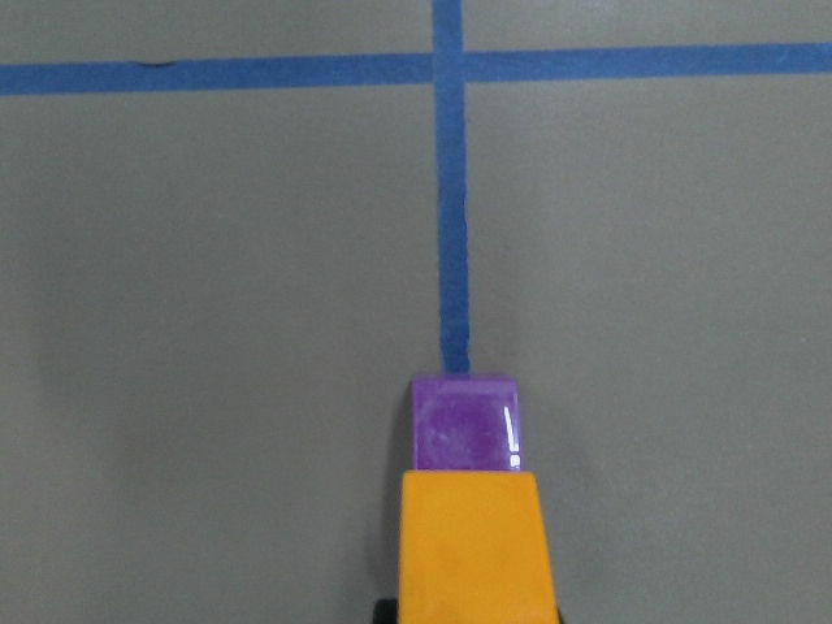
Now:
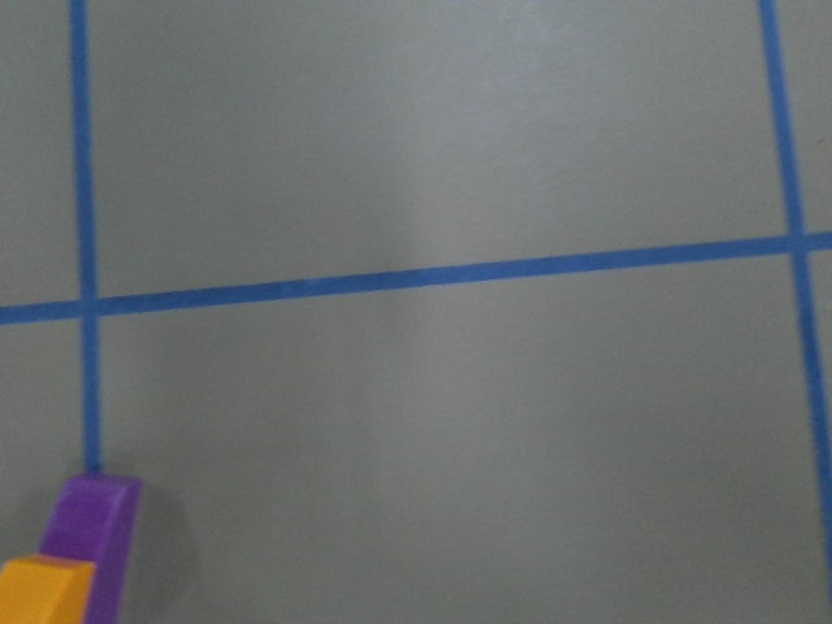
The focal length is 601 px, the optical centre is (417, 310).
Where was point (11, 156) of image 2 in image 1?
out of view
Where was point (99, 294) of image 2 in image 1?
[465, 46]
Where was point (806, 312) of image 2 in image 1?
out of view
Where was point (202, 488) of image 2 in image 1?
[626, 376]
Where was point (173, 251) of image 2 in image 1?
out of view
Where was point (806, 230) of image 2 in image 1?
out of view
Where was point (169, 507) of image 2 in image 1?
[572, 404]
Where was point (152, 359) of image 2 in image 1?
[551, 161]
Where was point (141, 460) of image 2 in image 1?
[528, 326]
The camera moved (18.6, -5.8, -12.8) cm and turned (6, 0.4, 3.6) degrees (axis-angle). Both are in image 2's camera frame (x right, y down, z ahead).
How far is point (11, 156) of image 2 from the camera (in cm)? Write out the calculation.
Match in image 1: out of view, so can't triangulate
Depth ≈ 34.0 cm
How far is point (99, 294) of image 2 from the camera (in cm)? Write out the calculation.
Match in image 1: (465, 46)
Lens distortion: small
Without the rotation = (465, 46) rotated by (-6, -0.4, -3.6) degrees = (445, 116)
Shift in x = 445 - 99 = 346 px
Pixels from centre = 445 - 417 = 28 px
Depth = (focal length × move right - pixels from centre × move ahead) / shift = (601 × 18.6 - 28 × (-12.8)) / 346 = (11178.6 - (-358.4)) / 346 = 11537 / 346 = 33.3 cm
